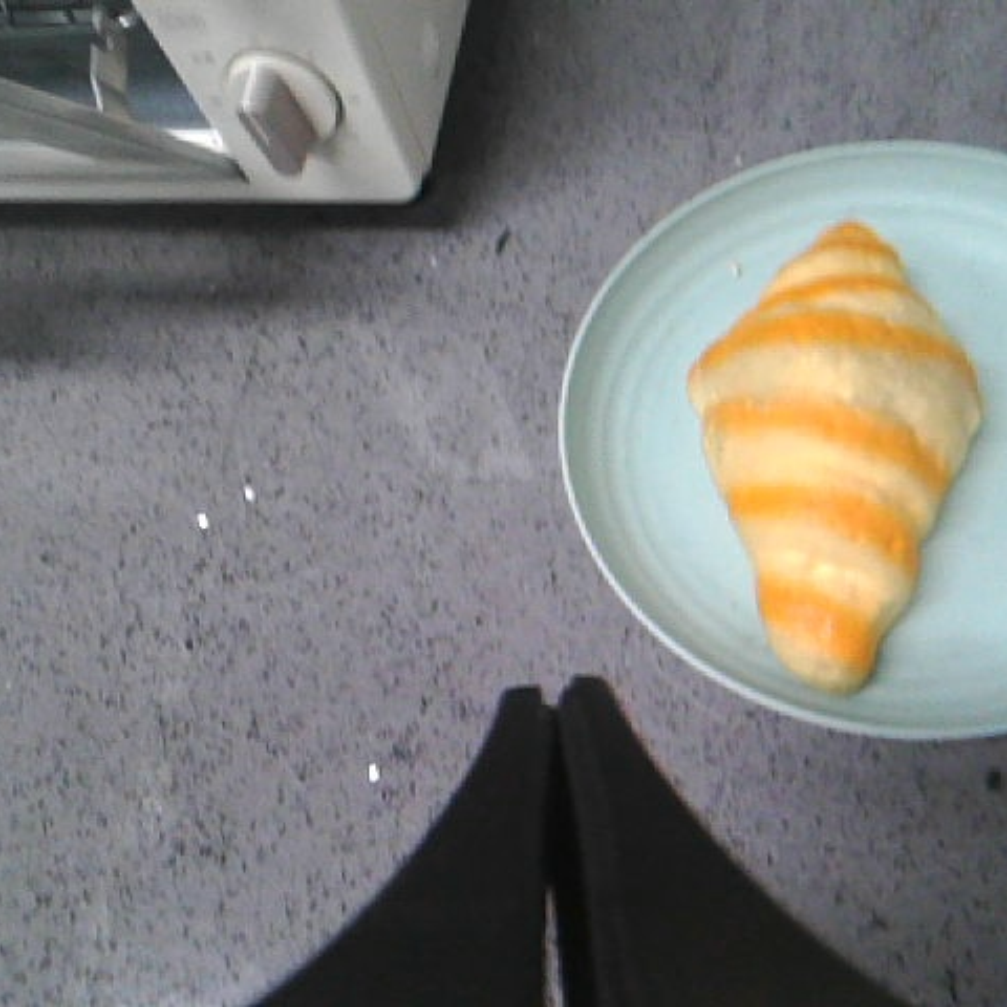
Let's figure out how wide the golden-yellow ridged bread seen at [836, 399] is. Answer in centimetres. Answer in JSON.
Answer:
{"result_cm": 7.7}
